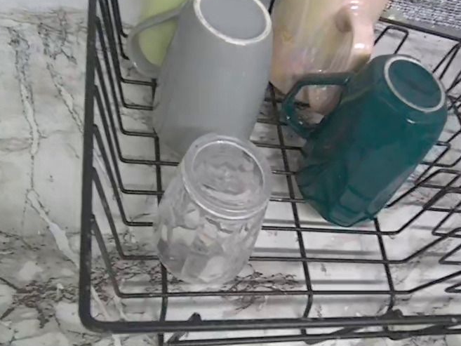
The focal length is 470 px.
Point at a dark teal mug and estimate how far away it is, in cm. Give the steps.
Location: (375, 138)
Edge pixels: (302, 158), (446, 118)
Apparent size = √((446 − 302)² + (158 − 118)²) = 149 px
Actual size ≈ 10.9 cm
Distance = focal length × actual size ÷ apparent size = 470 × 10.9 ÷ 149 = 34.4 cm
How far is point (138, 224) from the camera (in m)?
0.345
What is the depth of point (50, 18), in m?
0.409
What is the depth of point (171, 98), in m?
0.327
